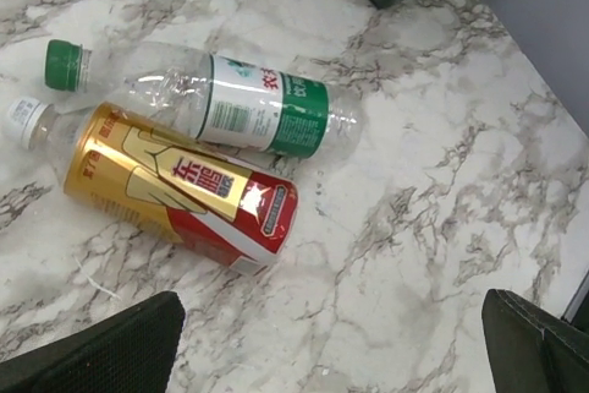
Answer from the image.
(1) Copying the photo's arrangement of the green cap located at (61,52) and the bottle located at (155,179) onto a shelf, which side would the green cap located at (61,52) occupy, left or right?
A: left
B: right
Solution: A: left
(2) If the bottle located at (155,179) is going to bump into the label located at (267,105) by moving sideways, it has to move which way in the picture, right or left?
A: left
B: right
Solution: B: right
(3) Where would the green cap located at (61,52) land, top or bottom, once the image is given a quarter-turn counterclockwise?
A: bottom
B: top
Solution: A: bottom
